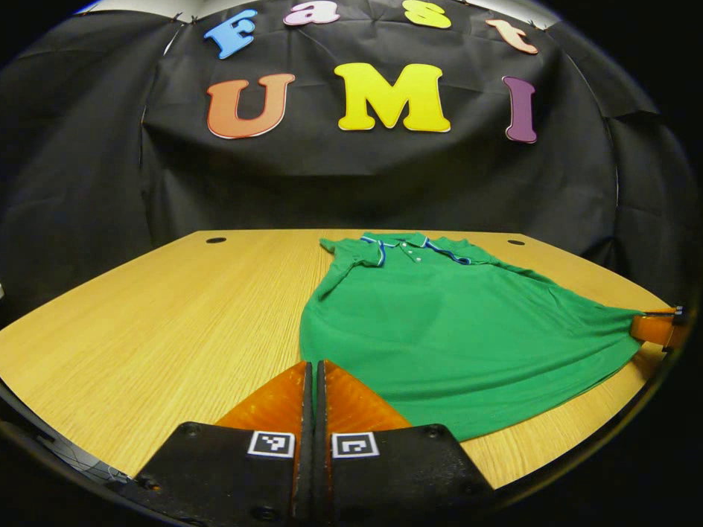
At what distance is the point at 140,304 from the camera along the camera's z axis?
22.4 centimetres

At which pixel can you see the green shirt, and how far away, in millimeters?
(450, 324), 239 millimeters

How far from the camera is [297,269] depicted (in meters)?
0.376

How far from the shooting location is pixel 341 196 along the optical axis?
643mm

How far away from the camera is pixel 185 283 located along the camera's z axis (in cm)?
29.6

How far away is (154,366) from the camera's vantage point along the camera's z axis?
140 mm

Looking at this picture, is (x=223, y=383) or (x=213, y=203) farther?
(x=213, y=203)

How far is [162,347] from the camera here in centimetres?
16.7

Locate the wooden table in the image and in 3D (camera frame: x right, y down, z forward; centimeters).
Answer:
(153, 324), at (-22.4, 8.0, 19.6)

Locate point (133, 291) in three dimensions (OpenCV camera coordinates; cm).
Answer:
(-33.2, 4.9, 25.2)

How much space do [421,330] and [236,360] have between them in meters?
0.183

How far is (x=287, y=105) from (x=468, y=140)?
1.864 ft

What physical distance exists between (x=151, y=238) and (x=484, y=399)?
970 mm

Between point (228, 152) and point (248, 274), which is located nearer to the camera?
point (248, 274)

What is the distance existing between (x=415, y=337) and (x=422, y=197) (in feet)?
1.795

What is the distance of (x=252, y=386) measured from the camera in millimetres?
150

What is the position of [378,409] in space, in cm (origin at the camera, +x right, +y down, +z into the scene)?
(1.6, 7.6, 9.1)

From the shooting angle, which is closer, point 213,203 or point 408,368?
point 408,368

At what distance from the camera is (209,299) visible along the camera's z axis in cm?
26.5
